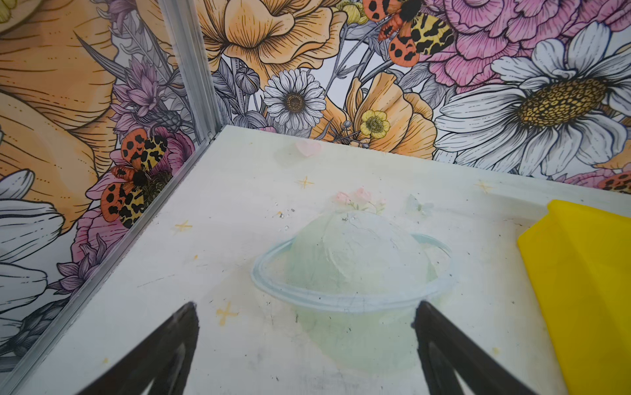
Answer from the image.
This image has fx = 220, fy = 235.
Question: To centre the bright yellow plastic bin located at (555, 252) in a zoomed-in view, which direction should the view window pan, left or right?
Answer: right

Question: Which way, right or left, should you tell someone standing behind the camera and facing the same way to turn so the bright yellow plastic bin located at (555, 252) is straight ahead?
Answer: right

